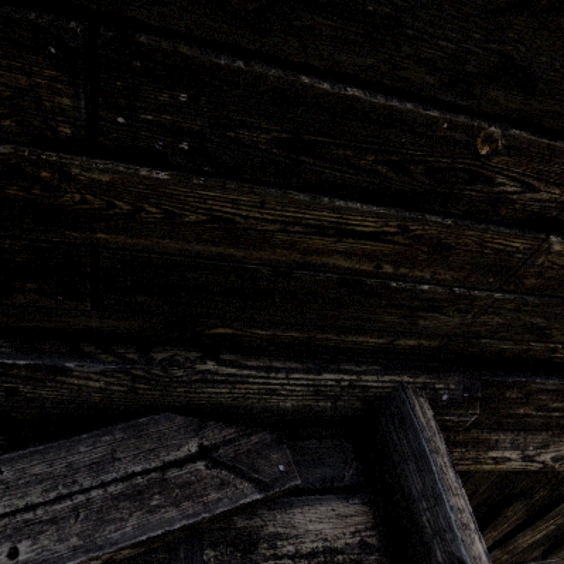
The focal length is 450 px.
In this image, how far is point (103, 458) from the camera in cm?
144

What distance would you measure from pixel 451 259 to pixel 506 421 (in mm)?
1452

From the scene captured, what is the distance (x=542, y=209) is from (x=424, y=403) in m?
0.98

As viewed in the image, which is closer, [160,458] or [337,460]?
[160,458]

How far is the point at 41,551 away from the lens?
4.09ft

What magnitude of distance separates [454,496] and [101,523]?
4.43 feet

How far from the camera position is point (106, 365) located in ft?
5.36

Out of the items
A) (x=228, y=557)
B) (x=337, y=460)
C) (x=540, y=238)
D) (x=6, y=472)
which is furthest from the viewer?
(x=337, y=460)

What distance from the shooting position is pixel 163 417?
1.56 m

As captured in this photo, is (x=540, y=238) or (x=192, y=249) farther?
(x=540, y=238)

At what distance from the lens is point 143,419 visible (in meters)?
1.55

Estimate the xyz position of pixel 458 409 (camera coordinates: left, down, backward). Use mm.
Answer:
(-873, 641, -2218)

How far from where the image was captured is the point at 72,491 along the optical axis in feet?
4.48

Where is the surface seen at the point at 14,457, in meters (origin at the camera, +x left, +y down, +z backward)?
(0.88, 0.58, -1.40)

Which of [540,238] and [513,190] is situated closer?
[513,190]

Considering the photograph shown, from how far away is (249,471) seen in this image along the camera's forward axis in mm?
1481

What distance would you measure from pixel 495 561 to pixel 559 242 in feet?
13.6

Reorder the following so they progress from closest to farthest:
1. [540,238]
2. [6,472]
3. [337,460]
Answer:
1. [6,472]
2. [540,238]
3. [337,460]

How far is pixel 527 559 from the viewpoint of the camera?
4.52 meters

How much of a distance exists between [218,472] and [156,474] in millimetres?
207

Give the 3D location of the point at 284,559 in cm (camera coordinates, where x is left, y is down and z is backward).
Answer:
(-1, 104, -159)

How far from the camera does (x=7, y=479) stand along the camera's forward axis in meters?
1.36

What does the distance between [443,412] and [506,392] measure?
1.47ft
